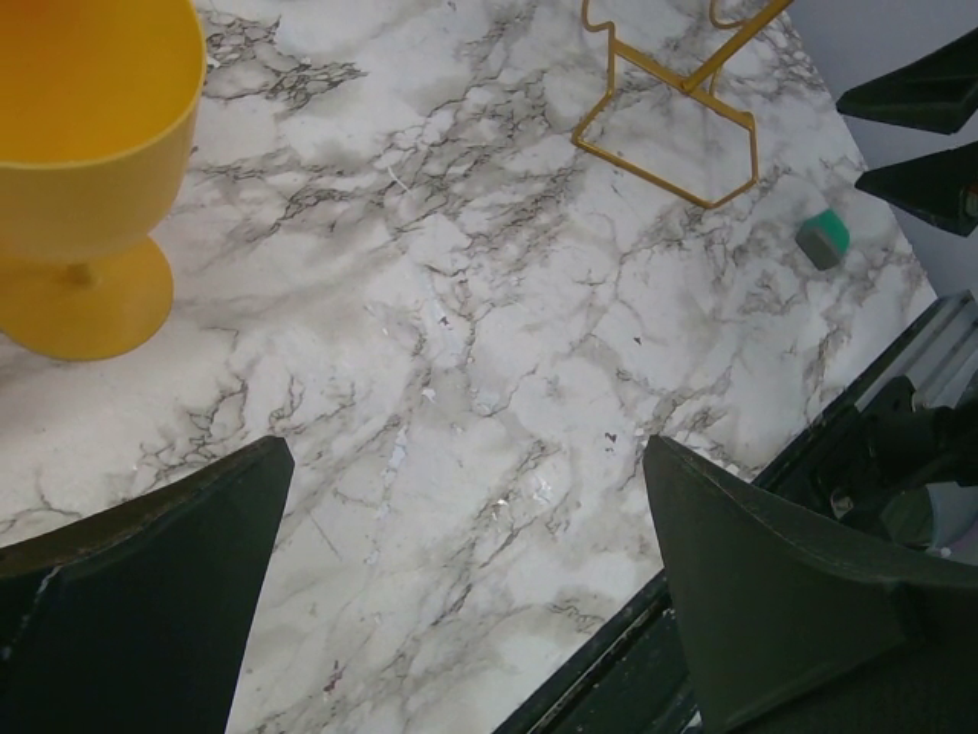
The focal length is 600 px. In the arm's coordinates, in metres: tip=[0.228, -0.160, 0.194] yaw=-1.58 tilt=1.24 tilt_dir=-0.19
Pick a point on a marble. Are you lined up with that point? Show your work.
Marble: at (430, 294)
Going straight down, the gripper lands at: (314, 514)
Offset right in the image ~ 0.057 m
Offset up in the image ~ 0.134 m
Image right, in the arm's axes = (cos(yaw), sin(yaw)) = (cos(-1.58), sin(-1.58)) = (-0.009, -1.000)
Image up, in the arm's axes = (-sin(yaw), cos(yaw)) = (1.000, -0.009)
Move = offset right * image right + offset up * image up = 0.057 * (-0.009, -1.000) + 0.134 * (1.000, -0.009) = (0.133, -0.058) m
Goal = tip + move = (0.228, -0.160) + (0.133, -0.058) = (0.361, -0.218) m
Distance to move = sqrt(0.133**2 + (-0.058)**2) = 0.145 m
Lined up (within 0.02 m)? 0.145 >= 0.02, so no
